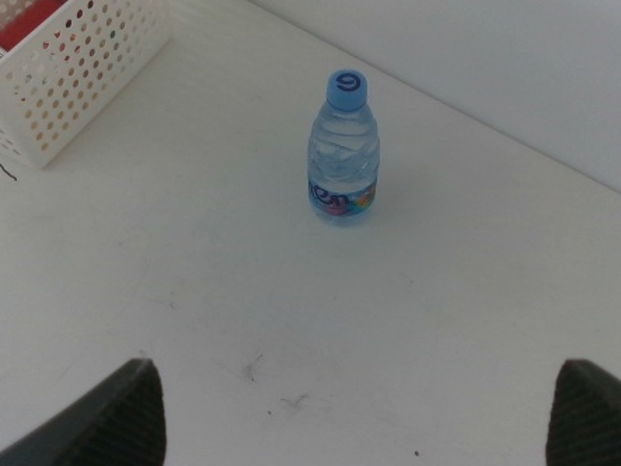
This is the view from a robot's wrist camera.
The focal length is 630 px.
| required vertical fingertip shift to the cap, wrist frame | 0.2 in up. |
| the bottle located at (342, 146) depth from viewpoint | 21.1 in. |
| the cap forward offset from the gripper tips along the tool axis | 16.0 in. |
